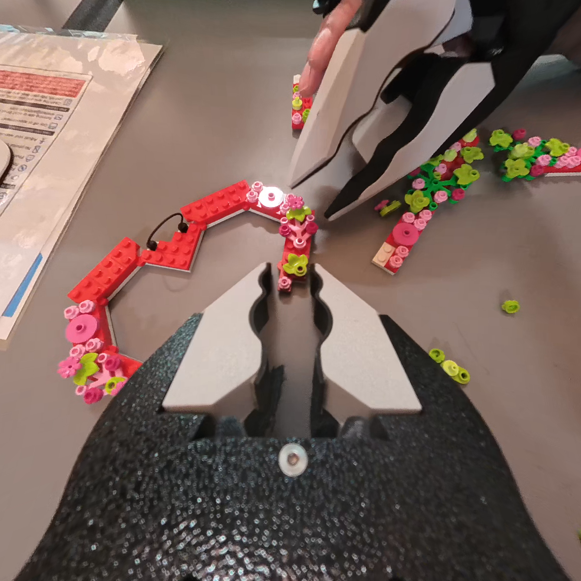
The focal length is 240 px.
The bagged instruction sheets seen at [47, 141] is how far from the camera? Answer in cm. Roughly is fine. Roughly 20 cm
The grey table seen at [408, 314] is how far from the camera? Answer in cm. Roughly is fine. Roughly 15 cm
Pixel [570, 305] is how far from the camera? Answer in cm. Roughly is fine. Roughly 15 cm
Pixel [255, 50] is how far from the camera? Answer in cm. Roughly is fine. Roughly 23 cm
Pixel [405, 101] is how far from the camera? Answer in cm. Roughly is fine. Roughly 14 cm
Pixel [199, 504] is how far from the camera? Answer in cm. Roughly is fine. Roughly 4 cm
